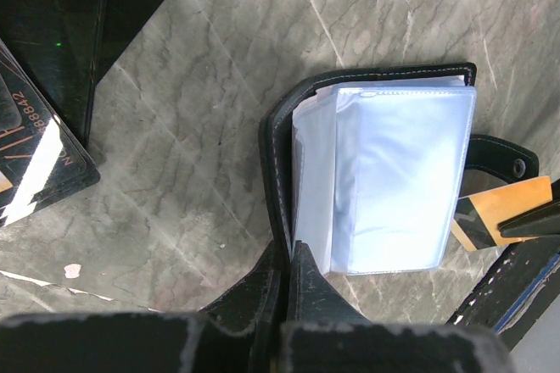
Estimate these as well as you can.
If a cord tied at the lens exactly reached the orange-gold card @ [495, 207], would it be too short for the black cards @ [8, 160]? no
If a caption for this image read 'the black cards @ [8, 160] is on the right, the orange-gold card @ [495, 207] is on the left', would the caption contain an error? yes
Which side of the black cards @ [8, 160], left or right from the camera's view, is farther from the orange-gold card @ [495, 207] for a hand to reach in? left
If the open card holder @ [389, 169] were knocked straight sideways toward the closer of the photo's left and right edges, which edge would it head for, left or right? right
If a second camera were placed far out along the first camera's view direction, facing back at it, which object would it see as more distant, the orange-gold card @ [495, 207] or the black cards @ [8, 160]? the black cards
